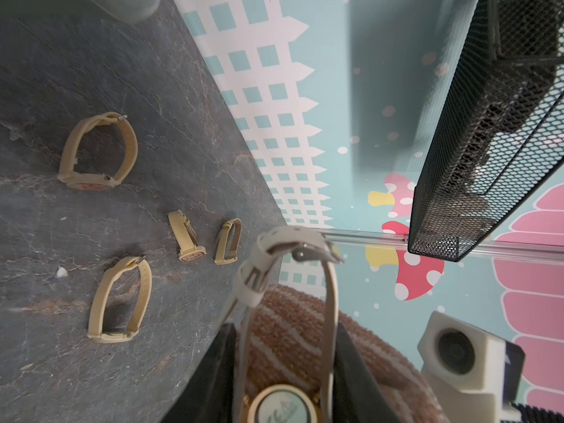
the surface at [550, 397] rearward offset from the cream strap at pixel [332, 310] (centimeters)	47.9
the watch at pixel [282, 403] distance from viewpoint (centimeters)	6.1
farther target (the surface at [396, 233], the surface at [201, 75])	surface at [396, 233]
lens-to-surface at [409, 120] distance (centimeters)	42.3
Distance (the cream strap at pixel [332, 310], the watch at pixel [282, 403]) (centimeters)	2.5
